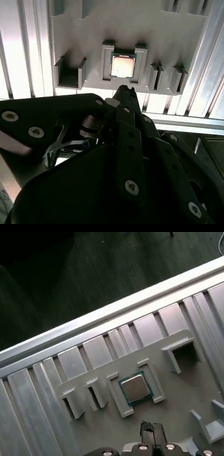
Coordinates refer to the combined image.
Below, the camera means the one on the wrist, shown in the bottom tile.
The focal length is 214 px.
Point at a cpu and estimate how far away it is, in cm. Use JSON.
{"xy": [135, 388], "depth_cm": 28.5}
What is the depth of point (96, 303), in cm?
114.5
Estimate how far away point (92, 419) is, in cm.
29.7
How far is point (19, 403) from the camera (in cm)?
30.3
